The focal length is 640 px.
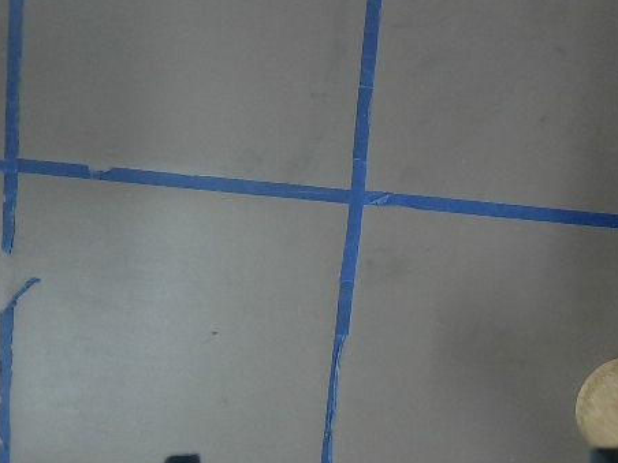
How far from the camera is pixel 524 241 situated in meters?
0.448

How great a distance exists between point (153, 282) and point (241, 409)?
4.51 inches

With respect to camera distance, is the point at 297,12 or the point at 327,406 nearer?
the point at 297,12

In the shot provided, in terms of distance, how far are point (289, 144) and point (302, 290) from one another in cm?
10.5

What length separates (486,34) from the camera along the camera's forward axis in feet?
1.408

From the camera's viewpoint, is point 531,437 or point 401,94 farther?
point 531,437

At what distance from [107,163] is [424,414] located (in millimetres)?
294

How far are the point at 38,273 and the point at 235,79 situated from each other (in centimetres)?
20.0

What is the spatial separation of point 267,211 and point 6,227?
0.616ft

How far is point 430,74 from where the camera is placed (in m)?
0.435

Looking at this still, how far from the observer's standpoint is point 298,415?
47.5 cm

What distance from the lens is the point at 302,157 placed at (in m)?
0.448

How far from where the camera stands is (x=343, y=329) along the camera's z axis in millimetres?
464

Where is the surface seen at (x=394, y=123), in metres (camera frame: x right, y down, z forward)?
(0.060, -0.075, 0.441)

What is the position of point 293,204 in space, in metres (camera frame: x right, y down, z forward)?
(-0.011, -0.019, 0.454)

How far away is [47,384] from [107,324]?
0.218 feet

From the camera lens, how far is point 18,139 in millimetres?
458

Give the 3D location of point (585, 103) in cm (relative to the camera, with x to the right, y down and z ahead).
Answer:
(19.2, -8.9, 43.2)

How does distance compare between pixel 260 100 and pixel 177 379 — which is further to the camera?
pixel 177 379

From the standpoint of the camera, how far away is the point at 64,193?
1.516 ft

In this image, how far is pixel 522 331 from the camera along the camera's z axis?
0.457 metres
